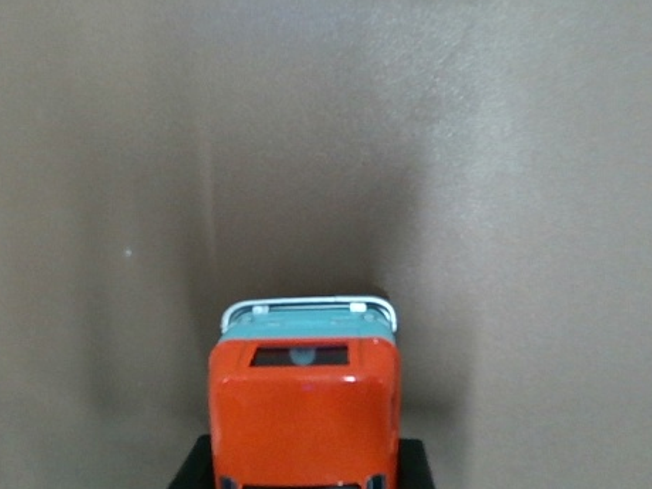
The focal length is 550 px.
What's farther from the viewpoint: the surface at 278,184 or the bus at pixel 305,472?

the surface at 278,184

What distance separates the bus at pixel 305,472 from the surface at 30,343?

approx. 4.2 inches

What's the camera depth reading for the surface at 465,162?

approx. 6.4 inches

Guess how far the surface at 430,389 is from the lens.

approx. 6.9 inches

